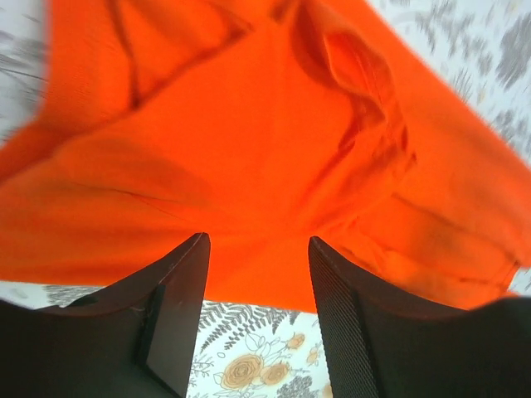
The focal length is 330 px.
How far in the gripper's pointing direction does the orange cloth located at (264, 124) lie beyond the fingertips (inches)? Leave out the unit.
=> 3.2
